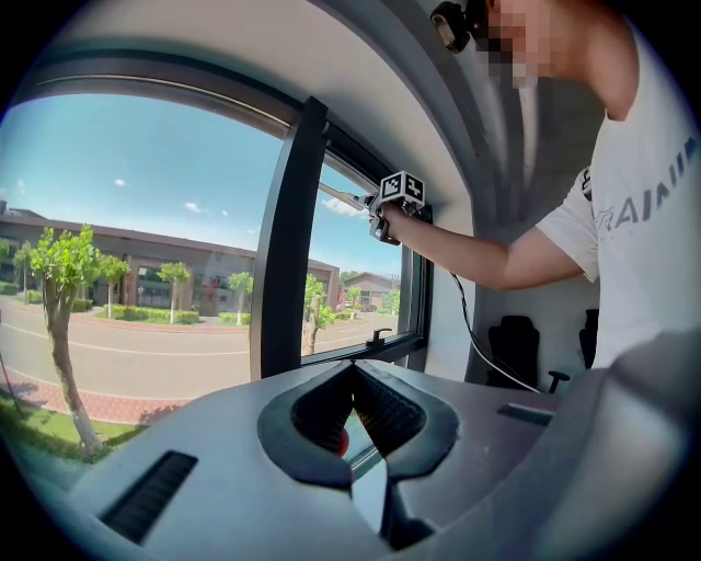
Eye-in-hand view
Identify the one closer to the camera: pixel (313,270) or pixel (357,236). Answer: Pixel (313,270)
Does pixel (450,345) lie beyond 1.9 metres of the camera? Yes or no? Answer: No
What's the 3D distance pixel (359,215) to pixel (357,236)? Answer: 0.095 metres
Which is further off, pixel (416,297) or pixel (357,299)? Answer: Pixel (416,297)
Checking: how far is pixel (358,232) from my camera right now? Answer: 0.697 metres
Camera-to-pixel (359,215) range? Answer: 0.698 metres
